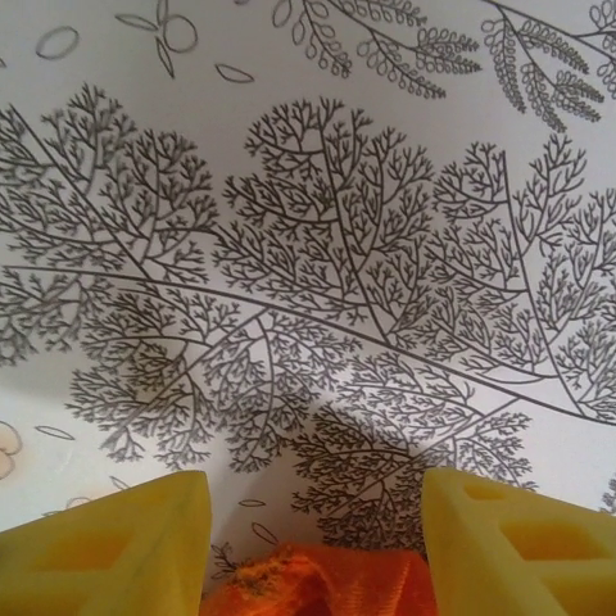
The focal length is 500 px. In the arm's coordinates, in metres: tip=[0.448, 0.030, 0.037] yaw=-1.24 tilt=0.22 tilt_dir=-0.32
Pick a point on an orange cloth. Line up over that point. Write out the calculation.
Orange cloth: at (304, 580)
Going straight down, the gripper lands at: (304, 439)
Gap right in the picture ≈ -0.002 m
Gap up in the picture ≈ -0.033 m
Picture right, in the arm's axes = (cos(yaw), sin(yaw)) = (cos(-1.24), sin(-1.24)) = (0.325, -0.946)
Picture up, in the arm's axes = (-sin(yaw), cos(yaw)) = (0.946, 0.325)
Move = gap right × picture right + gap up × picture up = -0.002 × (0.325, -0.946) + (-0.033) × (0.946, 0.325) = (-0.032, -0.009) m
Target = tip + move = (0.448, 0.030) + (-0.032, -0.009) = (0.416, 0.021) m
Length of the move = √((-0.032)² + (-0.009)²) = 0.033 m
Already lined up (within 0.02 m)? 0.033 ≥ 0.02, so no
